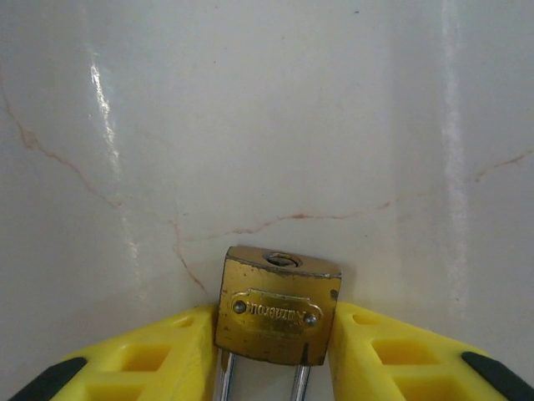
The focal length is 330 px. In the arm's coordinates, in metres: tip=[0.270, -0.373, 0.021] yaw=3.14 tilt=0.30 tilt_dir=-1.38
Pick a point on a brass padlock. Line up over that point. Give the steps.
Brass padlock: at (279, 306)
Going straight down, the gripper lands at: (273, 322)
Gap right in the picture ≈ 0.002 m
Gap up in the picture ≈ 0.012 m
Picture right, in the arm's axes = (cos(yaw), sin(yaw)) = (cos(3.14), sin(3.14)) = (-1.000, 0.002)
Picture up, in the arm's axes = (-sin(yaw), cos(yaw)) = (-0.002, -1.000)
Move = gap right × picture right + gap up × picture up = 0.002 × (-1.000, 0.002) + 0.012 × (-0.002, -1.000) = (-0.002, -0.012) m
Goal = tip + move = (0.270, -0.373) + (-0.002, -0.012) = (0.268, -0.385) m
Length of the move = √((-0.002)² + (-0.012)²) = 0.012 m
Lined up already (within 0.02 m)? 0.012 < 0.02, so yes
